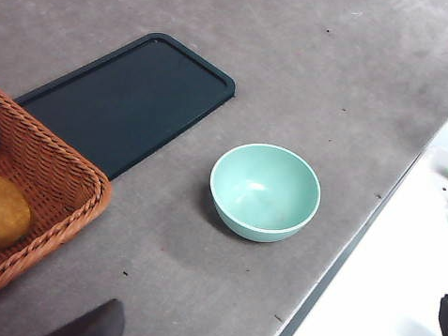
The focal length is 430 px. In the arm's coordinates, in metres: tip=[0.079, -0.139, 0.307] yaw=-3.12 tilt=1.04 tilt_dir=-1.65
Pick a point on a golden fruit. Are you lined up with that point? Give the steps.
Golden fruit: at (0, 211)
Going straight down, the gripper lands: below the image
Gap right in the image ≈ -0.217 m
Gap up in the image ≈ 0.177 m
Image right, in the arm's axes = (cos(yaw), sin(yaw)) = (cos(-3.12), sin(-3.12)) = (-1.000, -0.022)
Image up, in the arm's axes = (-sin(yaw), cos(yaw)) = (0.022, -1.000)
Move = gap right × image right + gap up × image up = -0.217 × (-1.000, -0.022) + 0.177 × (0.022, -1.000) = (0.221, -0.172) m
Target = tip + move = (0.079, -0.139) + (0.221, -0.172) = (0.300, -0.311) m
Distance to move = √(0.221² + (-0.172)²) = 0.280 m
Lined up (within 0.02 m)? 0.280 ≥ 0.02, so no
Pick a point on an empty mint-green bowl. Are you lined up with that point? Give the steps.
Empty mint-green bowl: at (266, 191)
Going straight down, the gripper lands: below the image
Gap right in the image ≈ 0.024 m
Gap up in the image ≈ 0.282 m
Image right, in the arm's axes = (cos(yaw), sin(yaw)) = (cos(-3.12), sin(-3.12)) = (-1.000, -0.022)
Image up, in the arm's axes = (-sin(yaw), cos(yaw)) = (0.022, -1.000)
Move = gap right × image right + gap up × image up = 0.024 × (-1.000, -0.022) + 0.282 × (0.022, -1.000) = (-0.018, -0.283) m
Target = tip + move = (0.079, -0.139) + (-0.018, -0.283) = (0.061, -0.422) m
Distance to move = √((-0.018)² + (-0.283)²) = 0.284 m
Lined up (within 0.02 m)? 0.284 ≥ 0.02, so no
